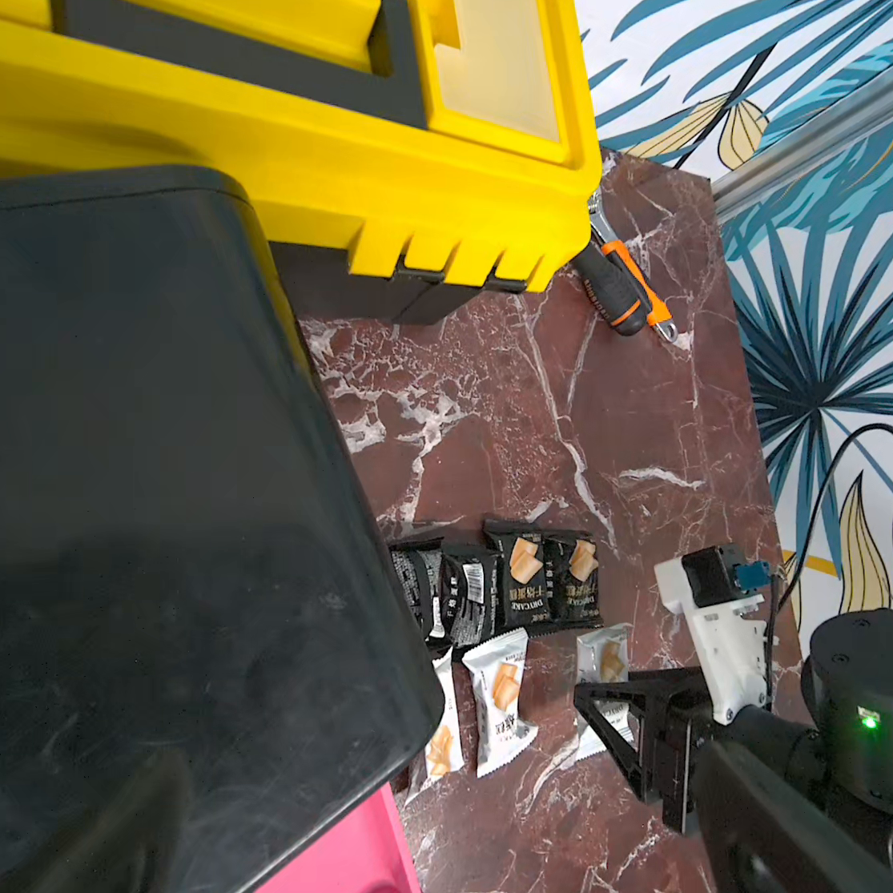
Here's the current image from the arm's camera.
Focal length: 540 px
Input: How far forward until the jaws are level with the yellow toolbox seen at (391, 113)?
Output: 190 mm.
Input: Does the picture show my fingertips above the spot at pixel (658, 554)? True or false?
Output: False.
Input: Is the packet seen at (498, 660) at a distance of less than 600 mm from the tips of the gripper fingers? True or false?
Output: True.
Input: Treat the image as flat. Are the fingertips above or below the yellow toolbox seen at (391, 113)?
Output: Below.
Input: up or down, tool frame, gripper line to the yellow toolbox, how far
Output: Up by 108 mm.
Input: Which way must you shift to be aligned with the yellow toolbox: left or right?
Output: Left.
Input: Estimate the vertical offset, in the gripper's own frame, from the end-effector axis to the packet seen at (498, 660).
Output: Down by 203 mm.
